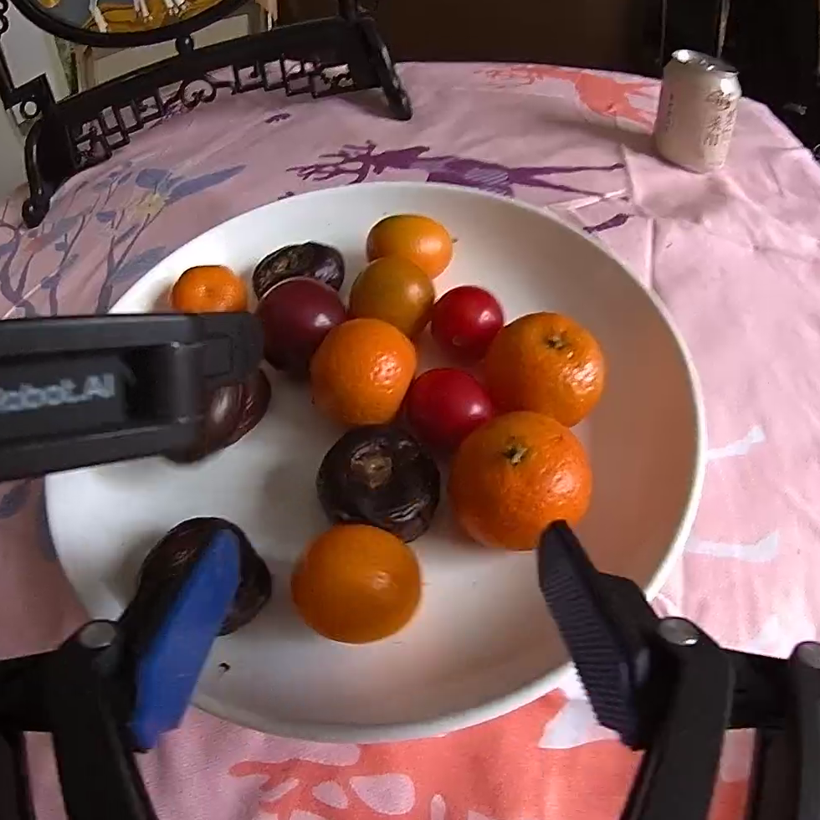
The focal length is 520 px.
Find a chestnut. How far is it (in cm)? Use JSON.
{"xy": [232, 421], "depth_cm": 19.1}
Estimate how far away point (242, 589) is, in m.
0.142
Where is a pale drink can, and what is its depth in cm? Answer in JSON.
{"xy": [700, 111], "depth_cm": 28.8}
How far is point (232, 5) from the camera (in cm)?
36.1
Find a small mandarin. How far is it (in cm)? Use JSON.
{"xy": [357, 584], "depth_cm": 13.3}
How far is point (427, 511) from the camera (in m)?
0.159
